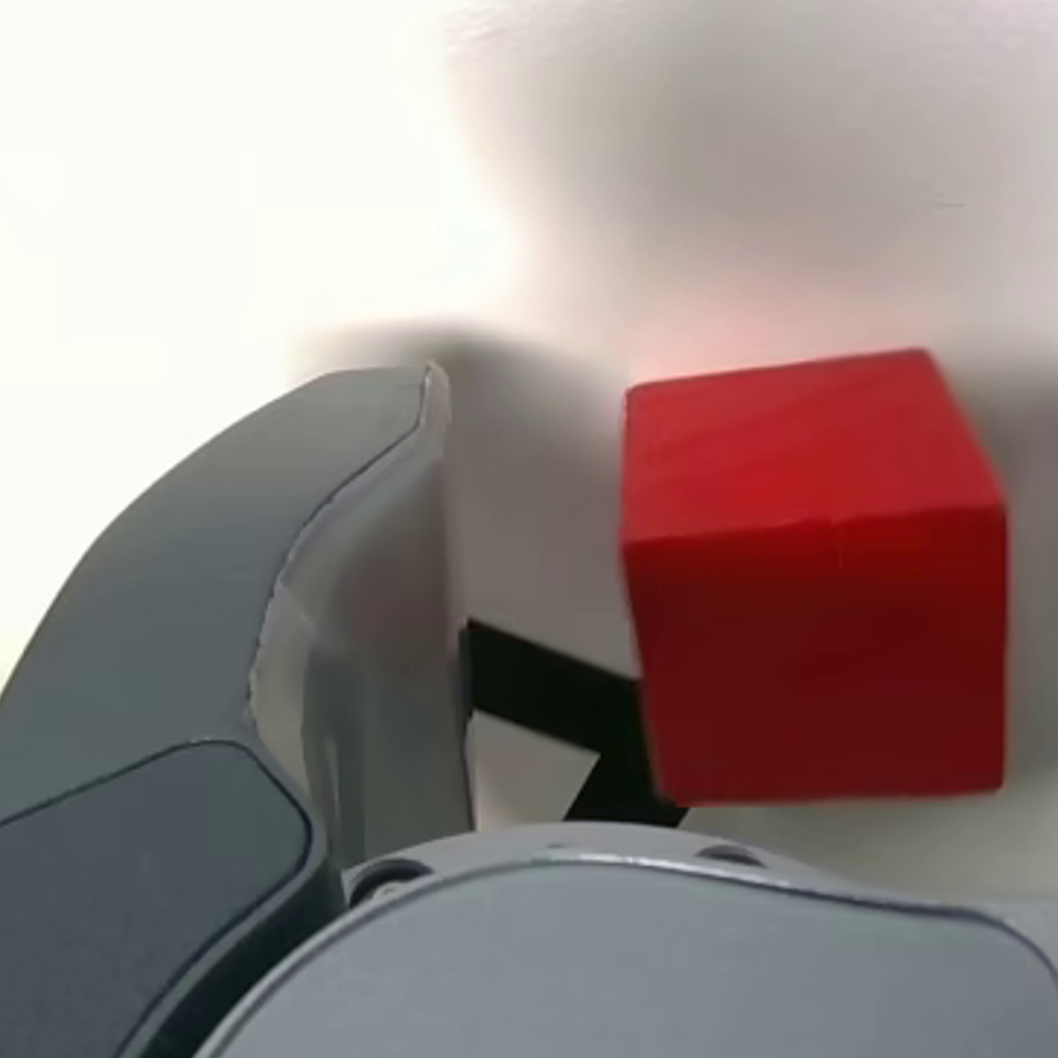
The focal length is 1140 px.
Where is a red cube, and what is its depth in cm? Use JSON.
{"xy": [820, 572], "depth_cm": 11.4}
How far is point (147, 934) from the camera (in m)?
0.06
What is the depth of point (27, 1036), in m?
0.06
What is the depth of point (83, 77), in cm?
14.9
